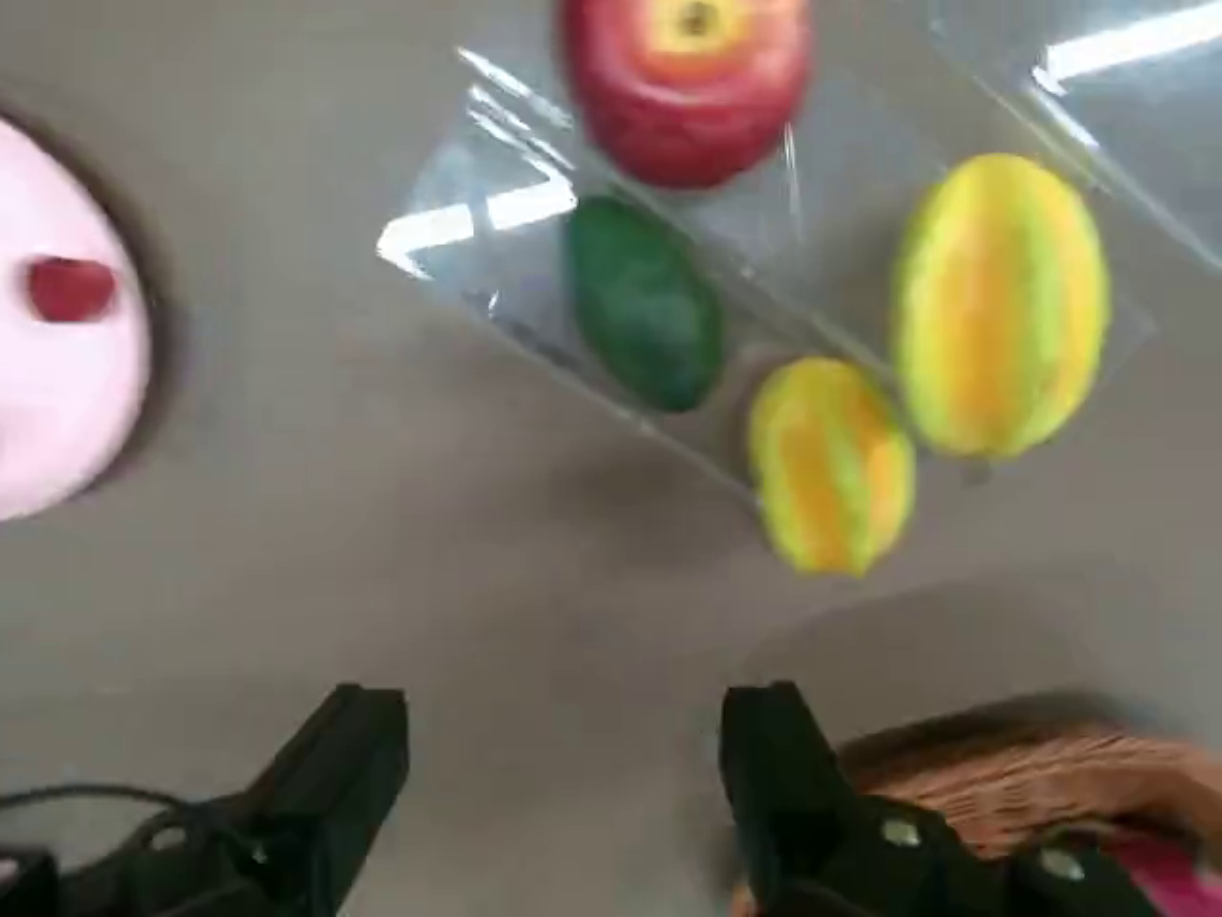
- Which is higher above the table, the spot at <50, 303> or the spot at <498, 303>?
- the spot at <50, 303>
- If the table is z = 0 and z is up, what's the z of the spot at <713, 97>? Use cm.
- about 16.1 cm
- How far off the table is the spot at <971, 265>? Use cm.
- about 14.2 cm
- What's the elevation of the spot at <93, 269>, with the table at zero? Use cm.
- about 2.0 cm
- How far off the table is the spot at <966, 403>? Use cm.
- about 14.1 cm
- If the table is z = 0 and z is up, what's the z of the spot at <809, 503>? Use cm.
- about 8.8 cm
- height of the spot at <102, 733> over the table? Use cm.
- about 0.0 cm
